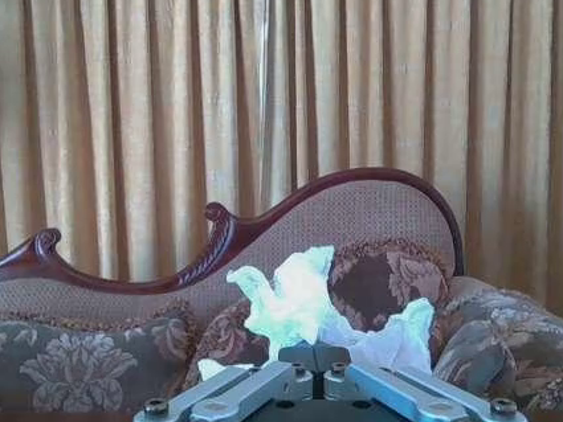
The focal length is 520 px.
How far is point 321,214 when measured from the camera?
1681 mm

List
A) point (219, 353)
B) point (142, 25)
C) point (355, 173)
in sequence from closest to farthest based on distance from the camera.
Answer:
point (219, 353) < point (355, 173) < point (142, 25)

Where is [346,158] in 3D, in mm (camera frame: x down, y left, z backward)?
(-231, -287, -2299)

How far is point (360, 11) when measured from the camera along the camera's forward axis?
2.244 meters

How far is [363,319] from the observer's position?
141.1cm

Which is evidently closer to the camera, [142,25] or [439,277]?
[439,277]

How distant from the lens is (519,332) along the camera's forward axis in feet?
3.621

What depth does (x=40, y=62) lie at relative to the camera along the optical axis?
87.86 inches

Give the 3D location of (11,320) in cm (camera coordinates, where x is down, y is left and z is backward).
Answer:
(32.1, 78.7, -149.3)

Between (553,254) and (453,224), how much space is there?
2.796ft

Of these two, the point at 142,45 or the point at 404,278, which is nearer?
the point at 404,278

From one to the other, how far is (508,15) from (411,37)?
0.421 m

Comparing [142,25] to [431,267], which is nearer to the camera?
[431,267]

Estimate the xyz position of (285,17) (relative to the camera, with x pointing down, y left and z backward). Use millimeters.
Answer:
(-812, -18, -2217)

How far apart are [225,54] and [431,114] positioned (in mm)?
918

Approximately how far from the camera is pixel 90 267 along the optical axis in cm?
226.4

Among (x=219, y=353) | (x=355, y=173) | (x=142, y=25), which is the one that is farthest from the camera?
(x=142, y=25)

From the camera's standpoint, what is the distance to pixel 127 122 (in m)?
2.234

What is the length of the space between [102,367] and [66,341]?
0.435 ft

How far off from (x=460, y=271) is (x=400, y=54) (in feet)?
3.409

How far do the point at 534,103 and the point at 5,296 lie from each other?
2.201 meters

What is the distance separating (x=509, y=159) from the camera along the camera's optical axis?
7.482ft

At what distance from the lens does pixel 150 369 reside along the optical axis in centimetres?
145.2
